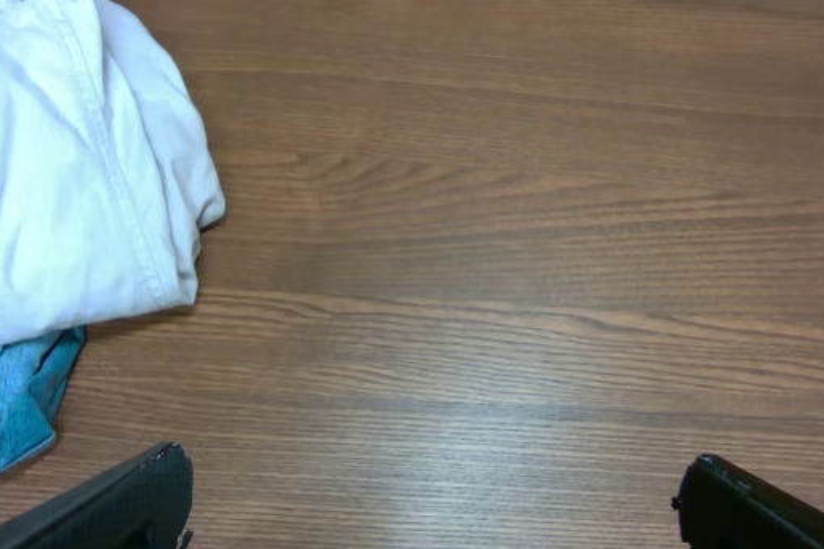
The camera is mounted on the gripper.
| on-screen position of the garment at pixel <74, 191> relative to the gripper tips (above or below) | above |
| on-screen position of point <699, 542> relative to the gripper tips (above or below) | below |
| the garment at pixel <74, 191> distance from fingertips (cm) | 31.0 |
